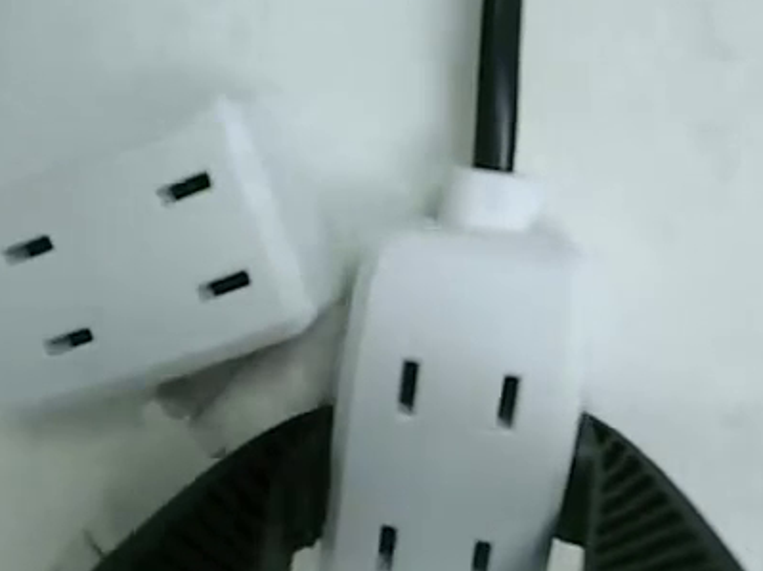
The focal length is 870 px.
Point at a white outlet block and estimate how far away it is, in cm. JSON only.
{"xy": [457, 358], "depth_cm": 11.2}
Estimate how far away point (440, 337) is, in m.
0.112
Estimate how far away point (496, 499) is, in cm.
11.4
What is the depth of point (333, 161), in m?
0.123
